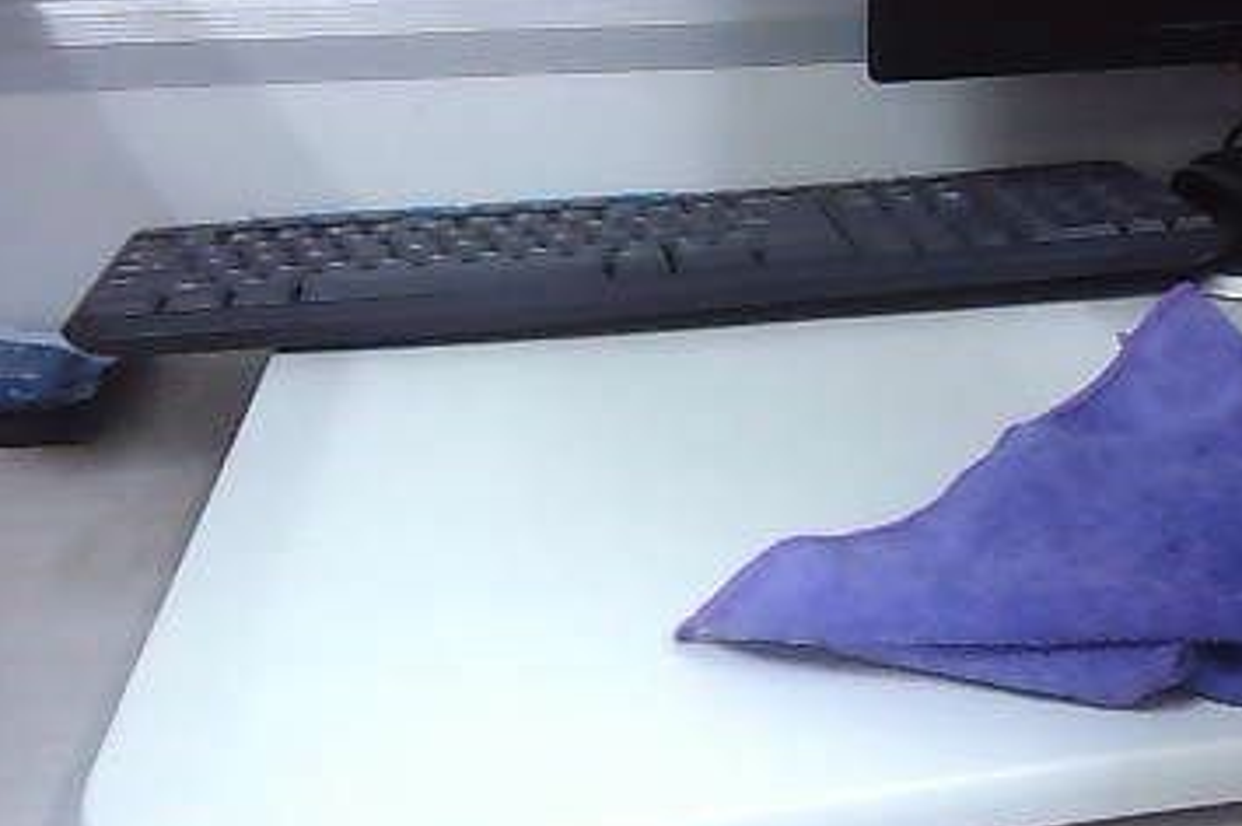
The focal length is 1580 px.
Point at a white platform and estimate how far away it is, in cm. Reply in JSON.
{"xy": [414, 726], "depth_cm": 37.2}
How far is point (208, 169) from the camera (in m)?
0.703
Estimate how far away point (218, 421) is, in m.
0.685
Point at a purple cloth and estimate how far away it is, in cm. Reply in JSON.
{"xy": [1163, 533], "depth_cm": 37.7}
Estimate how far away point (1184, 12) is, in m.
0.620
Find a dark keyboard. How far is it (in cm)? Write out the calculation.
Pixel: (634, 260)
Edges: (86, 297), (1210, 222)
Size in the image = sqrt((1210 - 86)**2 + (297 - 222)**2) = 1126 px
Real size ~ 43.7 cm
Distance from the camera = focal length * real size / size in the image = 1580 * 43.7 / 1126 = 61.3 cm
